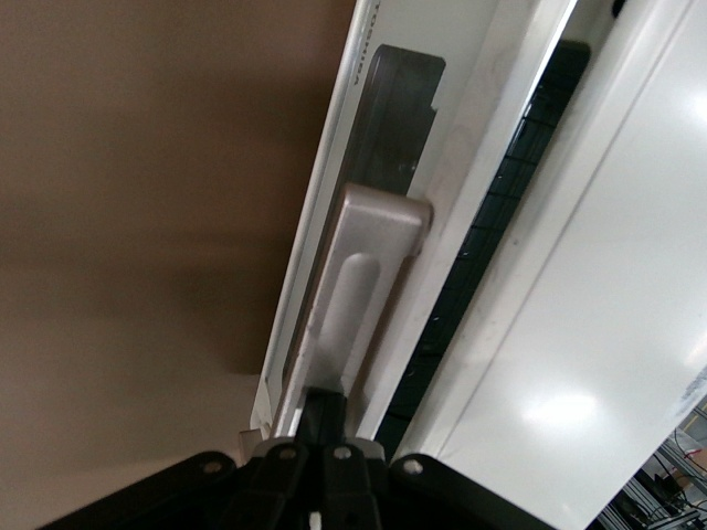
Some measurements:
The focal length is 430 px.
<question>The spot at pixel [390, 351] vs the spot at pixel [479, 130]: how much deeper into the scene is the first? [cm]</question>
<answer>2.3 cm.</answer>
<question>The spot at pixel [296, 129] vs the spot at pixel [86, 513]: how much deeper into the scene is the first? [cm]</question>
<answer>20.0 cm.</answer>
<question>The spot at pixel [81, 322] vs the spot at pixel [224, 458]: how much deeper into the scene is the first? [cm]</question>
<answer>18.9 cm.</answer>
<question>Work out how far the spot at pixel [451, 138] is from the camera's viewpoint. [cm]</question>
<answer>12.4 cm.</answer>
